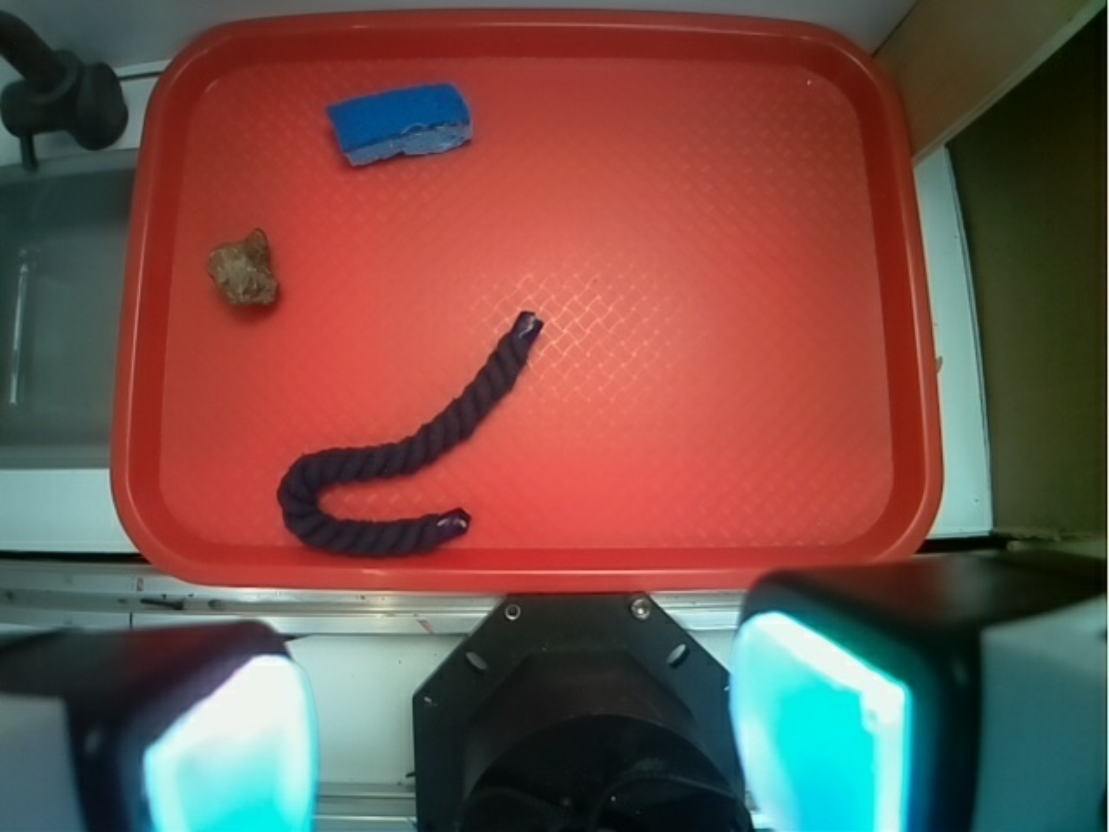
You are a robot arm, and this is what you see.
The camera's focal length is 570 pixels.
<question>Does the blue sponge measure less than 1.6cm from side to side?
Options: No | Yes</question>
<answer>No</answer>
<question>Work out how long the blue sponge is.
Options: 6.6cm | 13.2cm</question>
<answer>6.6cm</answer>
